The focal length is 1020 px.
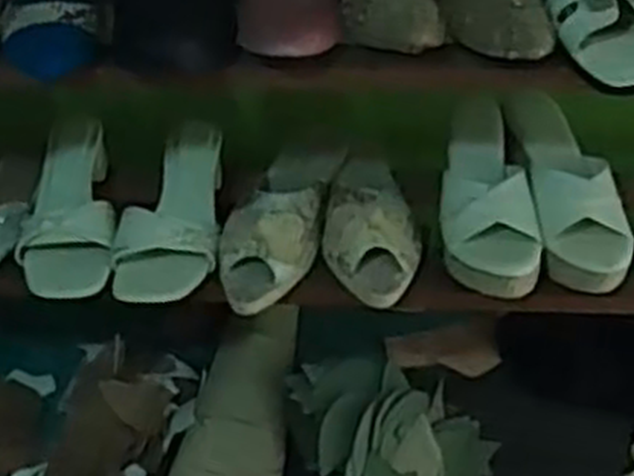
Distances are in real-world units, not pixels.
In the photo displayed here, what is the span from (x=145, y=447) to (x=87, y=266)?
242 millimetres

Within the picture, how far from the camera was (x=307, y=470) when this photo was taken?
1047 mm

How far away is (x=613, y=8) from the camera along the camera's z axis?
0.796m

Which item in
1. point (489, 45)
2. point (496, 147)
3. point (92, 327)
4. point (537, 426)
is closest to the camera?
point (489, 45)

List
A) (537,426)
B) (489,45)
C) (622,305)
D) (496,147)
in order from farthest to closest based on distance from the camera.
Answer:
(537,426)
(496,147)
(622,305)
(489,45)

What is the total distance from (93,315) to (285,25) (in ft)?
1.890

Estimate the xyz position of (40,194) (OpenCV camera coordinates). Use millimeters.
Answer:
(-281, -44, 1020)

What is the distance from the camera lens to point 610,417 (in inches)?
44.68

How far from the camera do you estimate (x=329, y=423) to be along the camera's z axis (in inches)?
41.39

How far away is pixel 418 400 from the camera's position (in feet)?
3.593

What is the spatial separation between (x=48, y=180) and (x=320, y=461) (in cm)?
39.4

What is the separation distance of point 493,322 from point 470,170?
30.7cm

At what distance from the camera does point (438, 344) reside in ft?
4.129

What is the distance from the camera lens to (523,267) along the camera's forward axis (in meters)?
0.928

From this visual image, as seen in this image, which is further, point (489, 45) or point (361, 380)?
point (361, 380)

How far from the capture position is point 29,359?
1.214 m

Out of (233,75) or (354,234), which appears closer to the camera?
(233,75)

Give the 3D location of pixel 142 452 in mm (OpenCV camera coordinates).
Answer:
(-186, 228, 1093)

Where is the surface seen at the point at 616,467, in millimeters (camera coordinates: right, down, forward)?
(307, 235, 1099)

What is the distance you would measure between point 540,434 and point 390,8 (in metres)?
0.523

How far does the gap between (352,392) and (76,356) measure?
35.9cm

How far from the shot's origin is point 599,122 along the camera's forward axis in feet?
4.169
